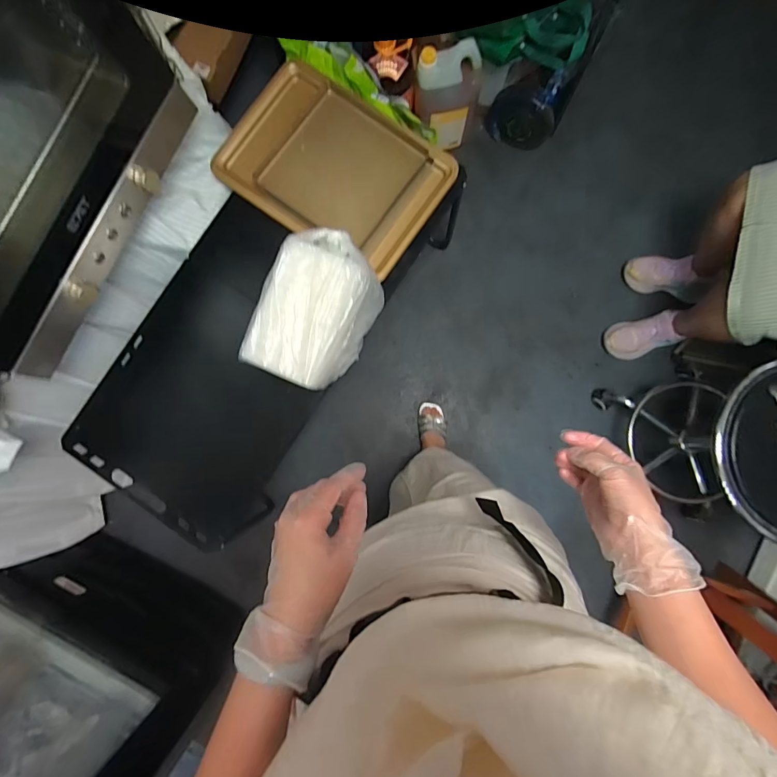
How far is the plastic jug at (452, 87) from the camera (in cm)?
131.3
